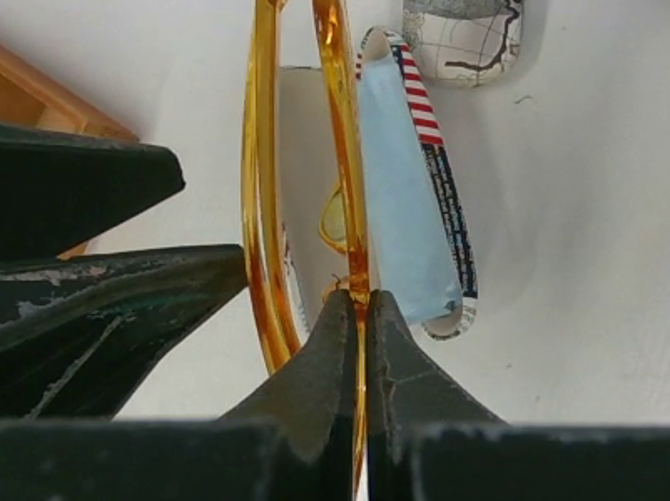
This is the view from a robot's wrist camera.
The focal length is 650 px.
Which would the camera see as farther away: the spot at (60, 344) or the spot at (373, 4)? the spot at (373, 4)
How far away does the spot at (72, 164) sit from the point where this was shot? around 14.5 centimetres
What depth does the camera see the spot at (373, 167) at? around 34.2 centimetres
